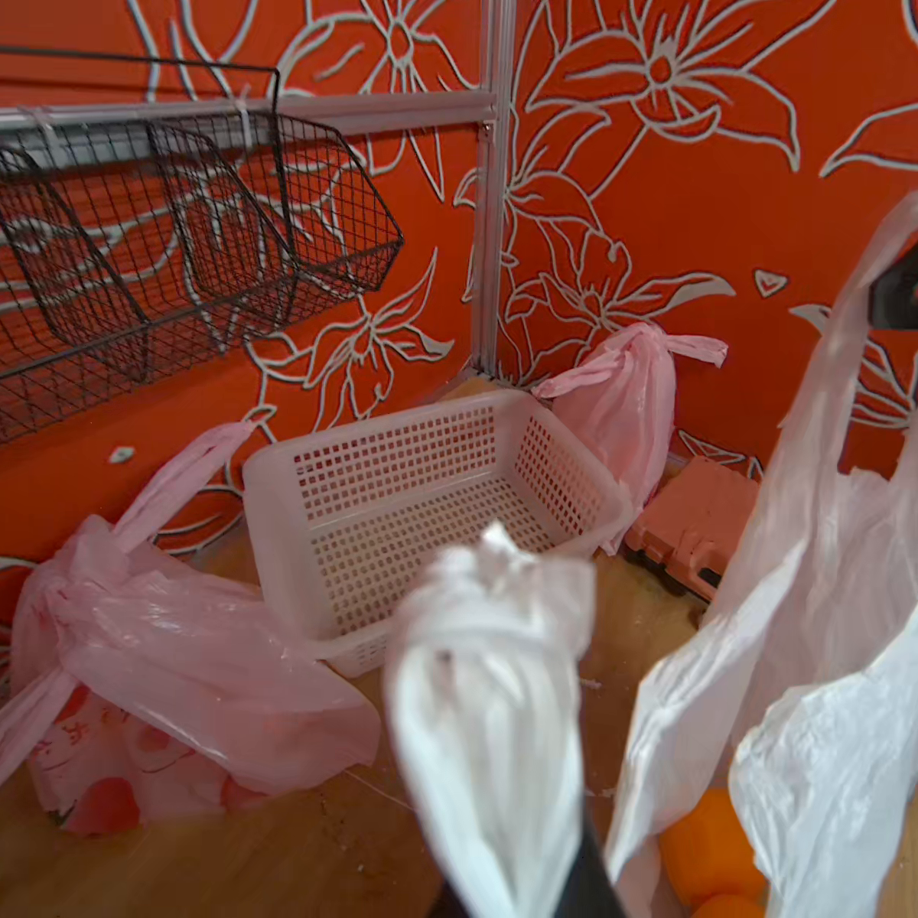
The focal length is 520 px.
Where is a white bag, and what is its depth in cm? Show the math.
Pixel: (506, 715)
Edges: (388, 715), (577, 724)
Apparent span = sqrt((577 - 388)^2 + (724 - 715)^2) = 189 px
Real span ≈ 3.0 cm
Distance = focal length * real span / apparent span = 520 * 3.0 / 189 = 8.3 cm
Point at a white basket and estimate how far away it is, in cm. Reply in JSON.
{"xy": [373, 492], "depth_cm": 62.6}
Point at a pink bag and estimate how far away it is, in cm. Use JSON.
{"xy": [613, 396], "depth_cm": 60.0}
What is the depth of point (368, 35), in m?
0.553
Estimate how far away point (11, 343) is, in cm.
35.9
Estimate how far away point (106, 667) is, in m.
0.299
